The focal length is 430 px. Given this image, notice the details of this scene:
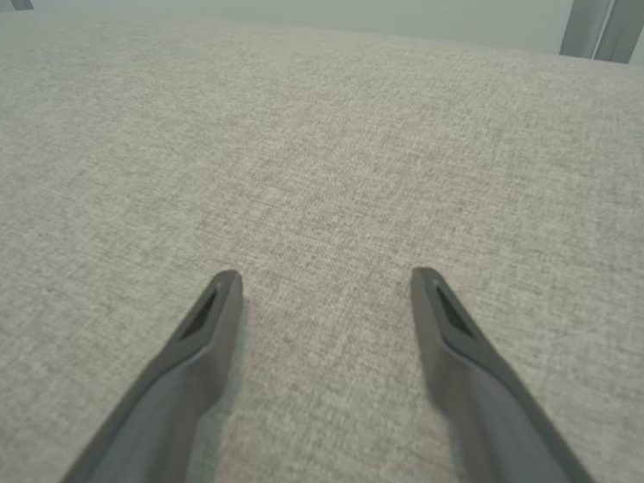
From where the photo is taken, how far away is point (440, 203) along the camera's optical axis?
129 mm

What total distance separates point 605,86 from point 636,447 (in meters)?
0.163

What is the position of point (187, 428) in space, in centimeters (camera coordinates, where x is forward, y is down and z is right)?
(7.3, 3.3, -2.3)

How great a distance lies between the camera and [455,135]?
0.157 meters

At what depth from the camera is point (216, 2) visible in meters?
0.630

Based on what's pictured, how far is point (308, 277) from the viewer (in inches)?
4.42

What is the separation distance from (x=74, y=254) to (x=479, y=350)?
4.52 inches

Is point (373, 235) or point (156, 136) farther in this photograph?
point (156, 136)

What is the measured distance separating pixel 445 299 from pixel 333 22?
22.26 inches

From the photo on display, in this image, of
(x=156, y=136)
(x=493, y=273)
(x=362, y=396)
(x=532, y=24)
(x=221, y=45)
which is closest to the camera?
(x=362, y=396)

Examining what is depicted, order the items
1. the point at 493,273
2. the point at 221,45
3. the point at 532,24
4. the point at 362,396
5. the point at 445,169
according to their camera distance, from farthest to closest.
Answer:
the point at 532,24 → the point at 221,45 → the point at 445,169 → the point at 493,273 → the point at 362,396

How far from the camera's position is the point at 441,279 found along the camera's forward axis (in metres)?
0.099

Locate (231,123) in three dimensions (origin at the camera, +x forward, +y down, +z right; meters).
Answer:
(0.174, -0.048, -0.037)

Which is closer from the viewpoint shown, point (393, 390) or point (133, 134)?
point (393, 390)

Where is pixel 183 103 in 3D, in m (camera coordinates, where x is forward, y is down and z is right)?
(0.191, -0.062, -0.062)

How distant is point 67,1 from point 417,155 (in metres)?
0.892

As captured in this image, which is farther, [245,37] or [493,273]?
[245,37]

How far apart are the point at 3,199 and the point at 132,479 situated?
13.5 cm

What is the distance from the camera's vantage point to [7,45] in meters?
0.284

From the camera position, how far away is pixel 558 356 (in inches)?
3.63

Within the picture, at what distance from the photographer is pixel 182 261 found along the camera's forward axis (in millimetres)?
119

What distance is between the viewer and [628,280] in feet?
0.345

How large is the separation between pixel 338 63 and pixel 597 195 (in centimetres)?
13.7
